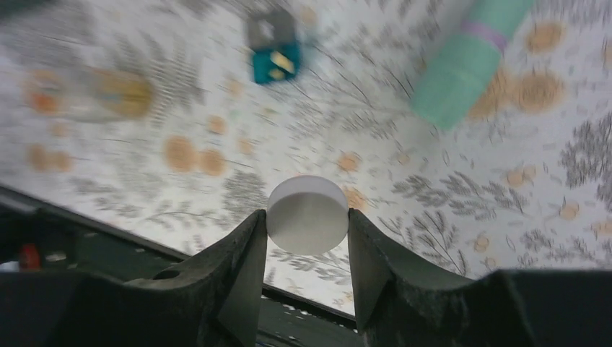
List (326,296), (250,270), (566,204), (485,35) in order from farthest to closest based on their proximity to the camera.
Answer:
(326,296), (566,204), (485,35), (250,270)

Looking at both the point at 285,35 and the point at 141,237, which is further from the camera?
the point at 141,237

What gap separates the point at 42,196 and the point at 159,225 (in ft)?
0.605

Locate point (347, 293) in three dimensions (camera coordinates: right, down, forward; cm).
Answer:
(3.9, 11.8, 31.4)

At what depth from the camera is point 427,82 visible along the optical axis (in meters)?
0.223

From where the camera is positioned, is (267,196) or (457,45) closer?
(457,45)

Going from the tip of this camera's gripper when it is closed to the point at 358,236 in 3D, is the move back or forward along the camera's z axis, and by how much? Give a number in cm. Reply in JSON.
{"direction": "back", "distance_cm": 4.4}

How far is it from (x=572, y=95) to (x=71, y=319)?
0.306 metres

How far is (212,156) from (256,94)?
81 millimetres

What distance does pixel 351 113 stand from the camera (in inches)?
10.92

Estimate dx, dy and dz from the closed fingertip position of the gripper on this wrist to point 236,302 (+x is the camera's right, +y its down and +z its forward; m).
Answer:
(-0.017, 0.012, -0.073)

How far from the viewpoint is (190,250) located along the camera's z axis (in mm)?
358

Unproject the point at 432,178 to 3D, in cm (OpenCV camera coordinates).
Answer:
(10.7, 0.1, 26.9)

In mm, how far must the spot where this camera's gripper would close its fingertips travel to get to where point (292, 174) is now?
157

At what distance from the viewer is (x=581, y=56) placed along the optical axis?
0.735 feet

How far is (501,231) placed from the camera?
263 mm

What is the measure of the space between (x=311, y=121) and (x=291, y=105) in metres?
0.024

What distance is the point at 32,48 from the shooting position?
0.362 meters

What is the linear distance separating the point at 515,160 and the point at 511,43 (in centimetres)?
8.9

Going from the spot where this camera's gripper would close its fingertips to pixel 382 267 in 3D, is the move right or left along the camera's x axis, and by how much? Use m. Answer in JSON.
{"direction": "right", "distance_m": 0.020}

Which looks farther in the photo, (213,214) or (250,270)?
(213,214)

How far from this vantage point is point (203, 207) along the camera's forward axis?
0.341 m

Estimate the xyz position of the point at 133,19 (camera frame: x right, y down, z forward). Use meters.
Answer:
(-0.180, -0.161, 0.317)

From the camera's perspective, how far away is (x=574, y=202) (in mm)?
244

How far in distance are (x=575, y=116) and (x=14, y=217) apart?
0.629 metres

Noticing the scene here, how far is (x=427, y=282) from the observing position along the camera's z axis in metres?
0.066

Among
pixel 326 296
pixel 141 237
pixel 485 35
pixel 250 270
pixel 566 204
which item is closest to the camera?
pixel 250 270
